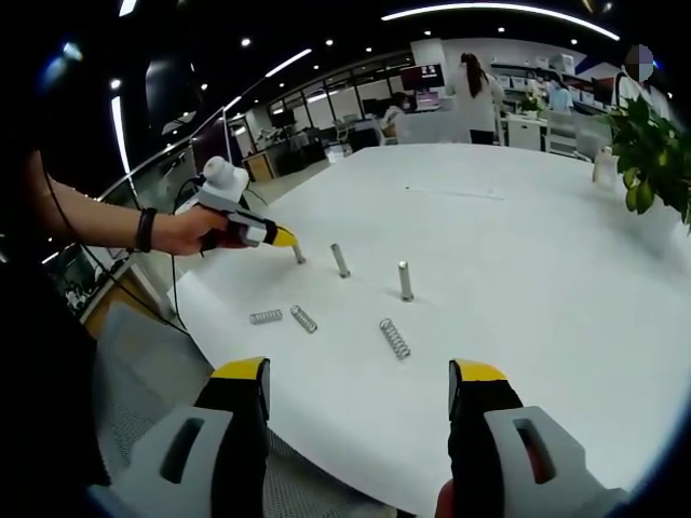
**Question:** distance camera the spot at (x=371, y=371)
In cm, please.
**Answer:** 22.3 cm.

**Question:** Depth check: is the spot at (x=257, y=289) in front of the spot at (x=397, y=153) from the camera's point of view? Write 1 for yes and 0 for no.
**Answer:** 1

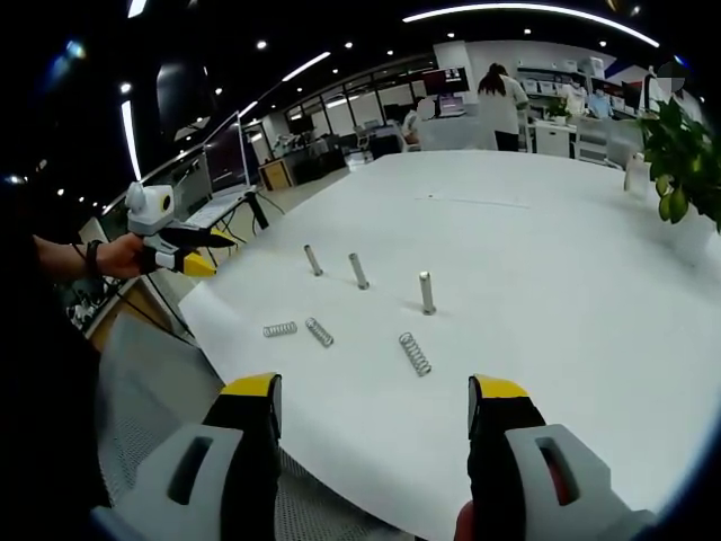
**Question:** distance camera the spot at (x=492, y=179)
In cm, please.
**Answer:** 57.8 cm.

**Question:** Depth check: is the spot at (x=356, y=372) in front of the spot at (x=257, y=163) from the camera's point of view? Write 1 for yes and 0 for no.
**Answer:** 1

